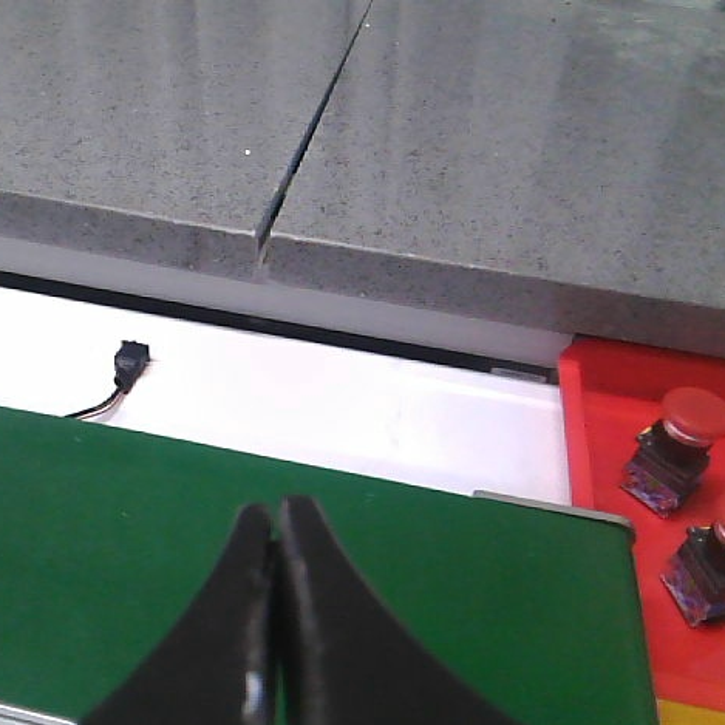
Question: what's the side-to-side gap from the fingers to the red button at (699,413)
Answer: Right: 23.1 centimetres.

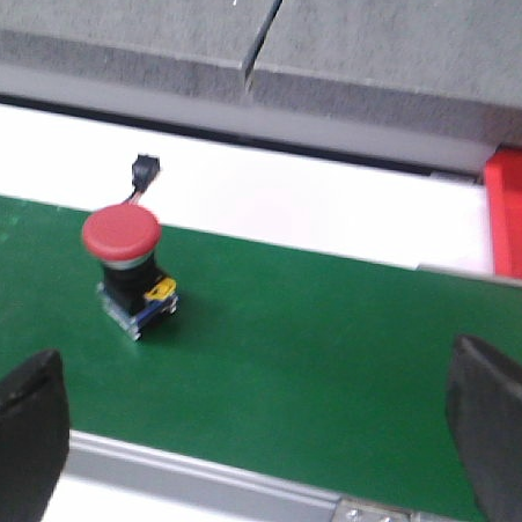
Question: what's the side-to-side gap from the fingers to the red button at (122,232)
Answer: Left: 6.6 centimetres.

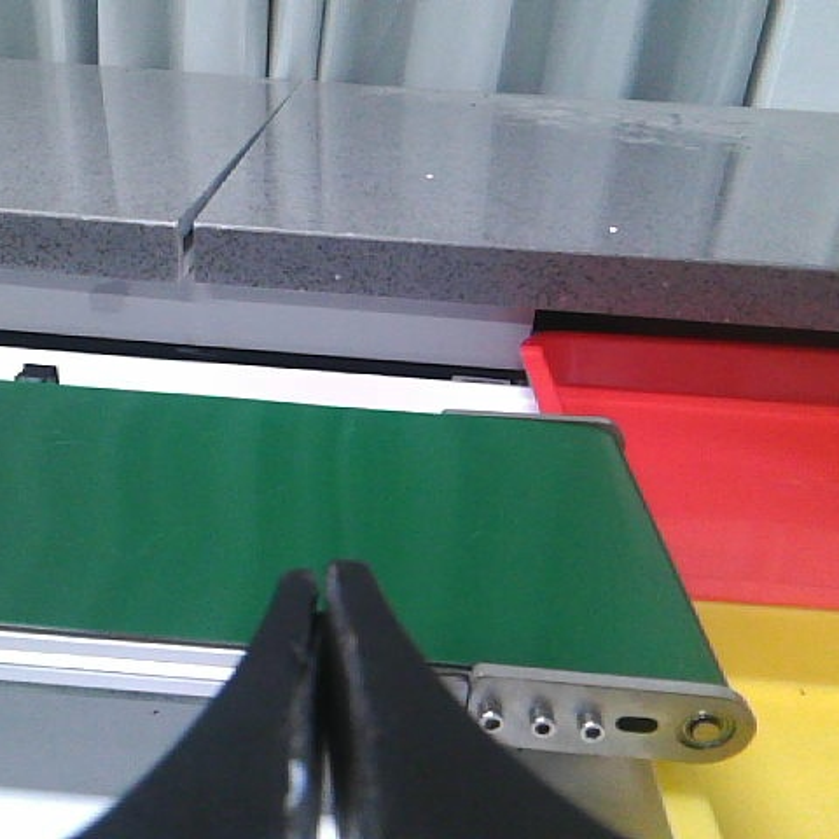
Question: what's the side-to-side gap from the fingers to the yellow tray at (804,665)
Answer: Right: 18.7 centimetres.

